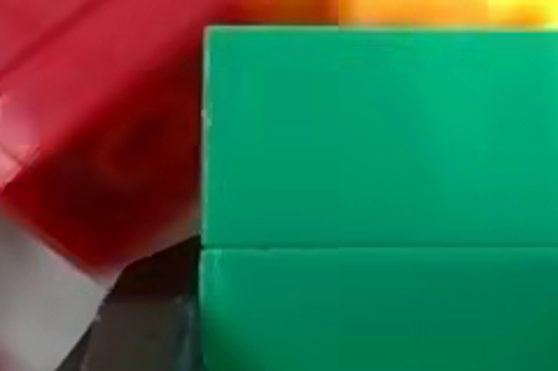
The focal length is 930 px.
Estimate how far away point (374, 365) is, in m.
0.076
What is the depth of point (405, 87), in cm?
8.1
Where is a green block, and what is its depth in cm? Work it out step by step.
Position in the image: (388, 159)
Opposite edges: (387, 29), (387, 246)
Apparent size = 246 - 29 = 217 px
Physical size ≈ 2.0 cm
Distance from the camera = focal length * physical size / apparent size = 930 * 2.0 / 217 = 8.6 cm
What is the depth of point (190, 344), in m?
0.073
